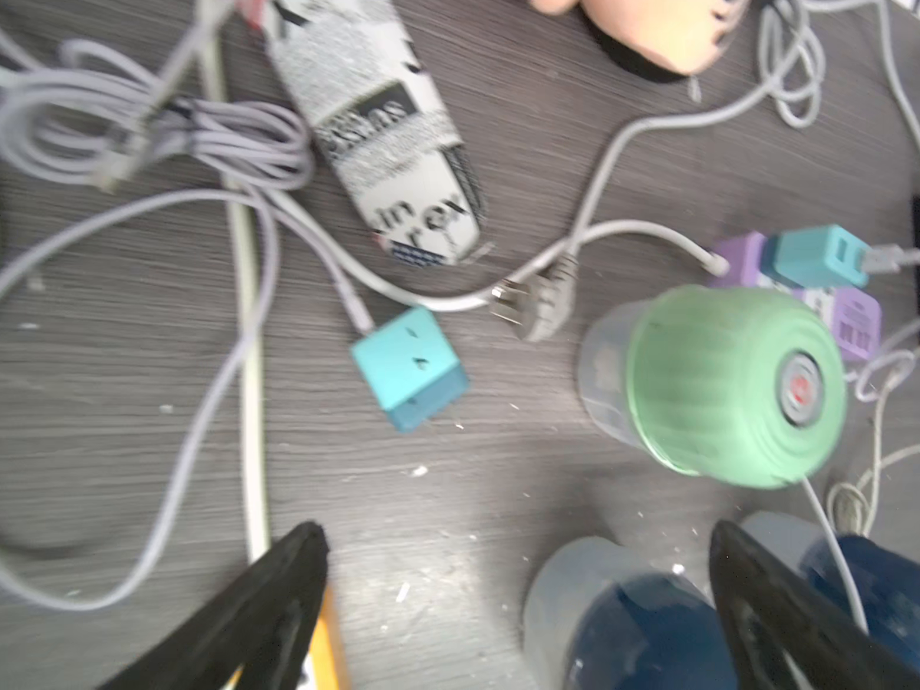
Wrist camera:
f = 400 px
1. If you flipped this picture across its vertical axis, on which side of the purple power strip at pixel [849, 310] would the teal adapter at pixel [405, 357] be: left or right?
right
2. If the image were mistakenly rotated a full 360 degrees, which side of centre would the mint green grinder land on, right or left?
right
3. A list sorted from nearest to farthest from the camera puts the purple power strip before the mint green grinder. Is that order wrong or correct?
wrong
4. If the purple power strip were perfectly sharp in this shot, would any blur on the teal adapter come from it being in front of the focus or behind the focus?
in front of the focus
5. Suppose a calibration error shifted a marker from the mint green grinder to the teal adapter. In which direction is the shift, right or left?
left
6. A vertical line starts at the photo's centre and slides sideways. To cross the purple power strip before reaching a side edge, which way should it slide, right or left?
right
